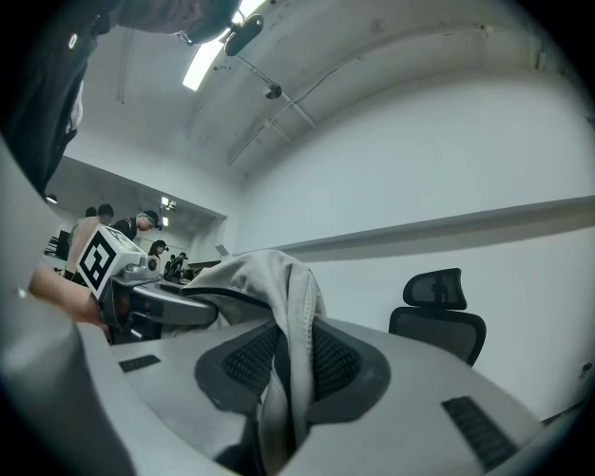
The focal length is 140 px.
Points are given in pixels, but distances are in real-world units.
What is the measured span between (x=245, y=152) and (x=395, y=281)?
2656 mm

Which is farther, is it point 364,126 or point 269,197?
point 269,197

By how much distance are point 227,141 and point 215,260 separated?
230.6 centimetres

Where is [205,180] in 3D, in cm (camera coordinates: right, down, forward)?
(-152.3, -96.6, 206.1)

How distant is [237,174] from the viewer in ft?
8.22

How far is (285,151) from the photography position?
1905mm

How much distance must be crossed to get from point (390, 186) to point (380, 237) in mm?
350

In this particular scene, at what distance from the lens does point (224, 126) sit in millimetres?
1777

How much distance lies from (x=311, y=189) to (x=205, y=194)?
1788mm

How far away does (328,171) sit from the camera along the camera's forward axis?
1231 mm

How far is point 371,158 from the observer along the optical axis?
962 mm

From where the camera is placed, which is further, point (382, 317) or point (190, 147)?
point (190, 147)

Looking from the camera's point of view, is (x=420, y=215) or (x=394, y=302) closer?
(x=420, y=215)

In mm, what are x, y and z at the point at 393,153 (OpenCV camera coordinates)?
(701, -619, 841)

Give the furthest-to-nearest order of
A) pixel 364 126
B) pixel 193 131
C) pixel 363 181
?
pixel 193 131 > pixel 364 126 > pixel 363 181

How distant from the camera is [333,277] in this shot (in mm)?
1087

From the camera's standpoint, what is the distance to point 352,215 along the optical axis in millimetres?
961

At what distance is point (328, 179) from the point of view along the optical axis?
1.20m

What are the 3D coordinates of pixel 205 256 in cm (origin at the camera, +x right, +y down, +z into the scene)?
(-235.6, 46.0, 331.5)

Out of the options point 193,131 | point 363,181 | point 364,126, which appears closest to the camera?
point 363,181

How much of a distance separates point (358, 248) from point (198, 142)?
3005mm

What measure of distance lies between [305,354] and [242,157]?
110.19 inches

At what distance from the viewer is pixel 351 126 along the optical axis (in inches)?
46.57
